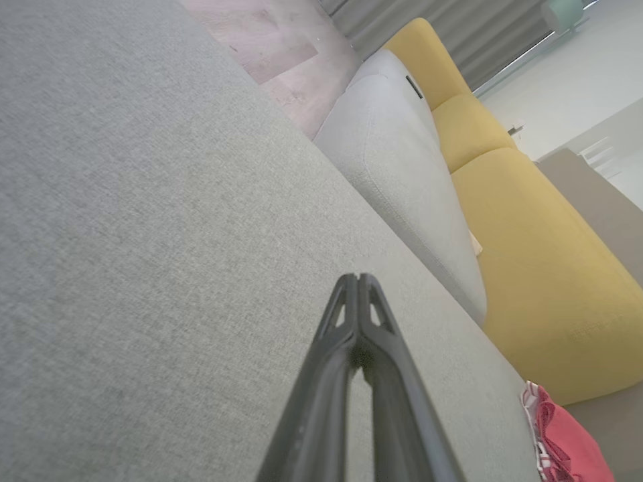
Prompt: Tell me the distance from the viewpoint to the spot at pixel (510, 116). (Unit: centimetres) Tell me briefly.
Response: The spot at pixel (510, 116) lies at roughly 234.0 centimetres from the camera.

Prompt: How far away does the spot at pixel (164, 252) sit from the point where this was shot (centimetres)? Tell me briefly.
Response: The distance between the lens and the spot at pixel (164, 252) is 17.2 centimetres.

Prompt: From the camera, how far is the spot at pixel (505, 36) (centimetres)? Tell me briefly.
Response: The spot at pixel (505, 36) lies at roughly 301.8 centimetres from the camera.

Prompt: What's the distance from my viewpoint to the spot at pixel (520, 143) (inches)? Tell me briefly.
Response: From the lens, the spot at pixel (520, 143) is about 78.1 inches away.

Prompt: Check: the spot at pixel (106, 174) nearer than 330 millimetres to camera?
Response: Yes

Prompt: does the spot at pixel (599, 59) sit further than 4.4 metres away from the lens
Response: No

